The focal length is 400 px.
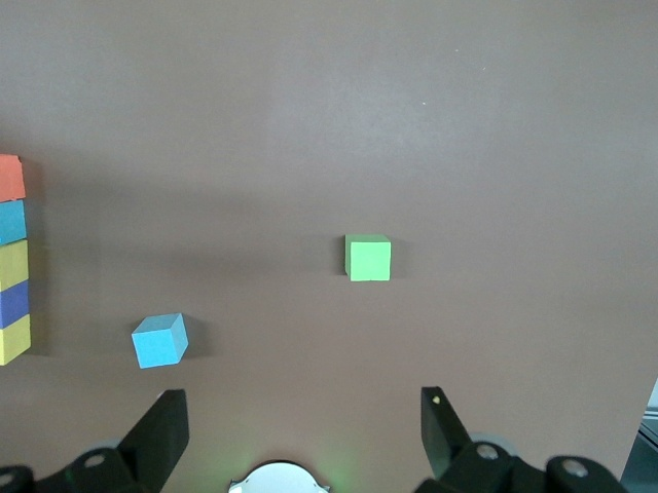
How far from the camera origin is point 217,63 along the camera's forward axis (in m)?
0.561

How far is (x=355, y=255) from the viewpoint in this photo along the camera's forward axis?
0.582 meters

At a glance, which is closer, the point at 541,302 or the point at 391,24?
the point at 391,24

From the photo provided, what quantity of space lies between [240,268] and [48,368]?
1.205ft

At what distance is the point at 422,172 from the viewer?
2.019ft

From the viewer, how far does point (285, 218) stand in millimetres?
621

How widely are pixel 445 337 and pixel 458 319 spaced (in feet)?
0.123

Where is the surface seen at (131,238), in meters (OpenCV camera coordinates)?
(-0.311, -0.015, 0.615)

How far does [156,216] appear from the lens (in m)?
0.609

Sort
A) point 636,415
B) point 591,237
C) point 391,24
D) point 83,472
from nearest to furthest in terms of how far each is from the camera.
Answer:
1. point 83,472
2. point 391,24
3. point 591,237
4. point 636,415

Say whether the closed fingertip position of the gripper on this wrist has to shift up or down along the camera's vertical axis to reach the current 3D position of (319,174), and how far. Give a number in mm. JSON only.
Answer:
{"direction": "up", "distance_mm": 173}

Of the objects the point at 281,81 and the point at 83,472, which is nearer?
the point at 83,472

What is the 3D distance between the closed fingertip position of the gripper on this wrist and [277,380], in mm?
558

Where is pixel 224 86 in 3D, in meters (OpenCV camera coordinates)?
(-0.154, -0.232, 0.570)

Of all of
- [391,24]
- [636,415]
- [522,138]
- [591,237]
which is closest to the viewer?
[391,24]

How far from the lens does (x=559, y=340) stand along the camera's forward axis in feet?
2.304

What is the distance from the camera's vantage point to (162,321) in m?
0.619

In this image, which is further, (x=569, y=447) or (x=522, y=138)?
(x=569, y=447)

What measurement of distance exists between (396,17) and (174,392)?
0.583 meters

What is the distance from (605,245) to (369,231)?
0.401 meters

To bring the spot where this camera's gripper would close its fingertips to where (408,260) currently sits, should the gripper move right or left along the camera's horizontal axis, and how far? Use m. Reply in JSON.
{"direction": "right", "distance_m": 0.136}

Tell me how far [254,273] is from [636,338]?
0.689 metres

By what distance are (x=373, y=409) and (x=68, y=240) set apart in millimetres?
578

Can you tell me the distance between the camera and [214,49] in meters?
0.557

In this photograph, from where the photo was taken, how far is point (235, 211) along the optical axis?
0.614 meters

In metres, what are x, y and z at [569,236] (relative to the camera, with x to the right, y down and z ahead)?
(0.394, -0.019, 0.655)

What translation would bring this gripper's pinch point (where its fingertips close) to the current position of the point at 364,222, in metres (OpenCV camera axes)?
(0.063, -0.100, 0.466)
